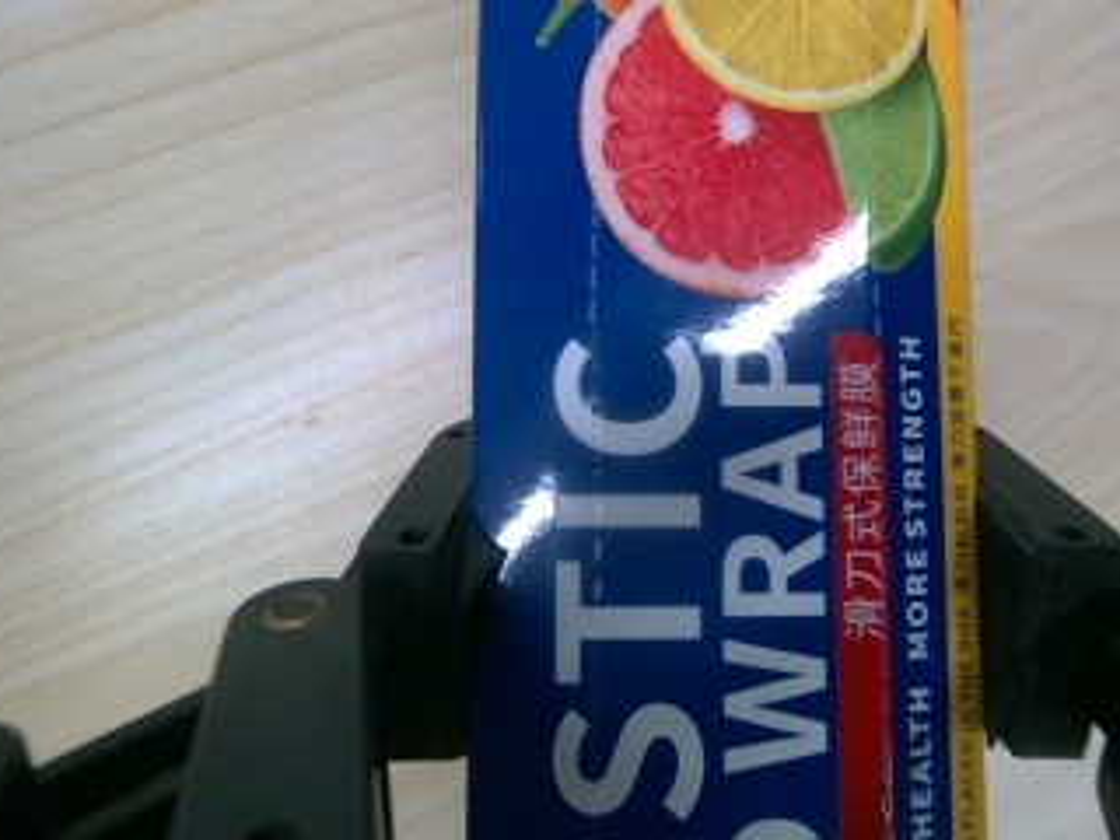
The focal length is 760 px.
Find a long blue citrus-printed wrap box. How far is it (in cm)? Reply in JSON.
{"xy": [729, 663], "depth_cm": 7.6}
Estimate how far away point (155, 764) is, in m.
0.063
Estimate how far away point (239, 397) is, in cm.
14.4
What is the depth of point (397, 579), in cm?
7.0
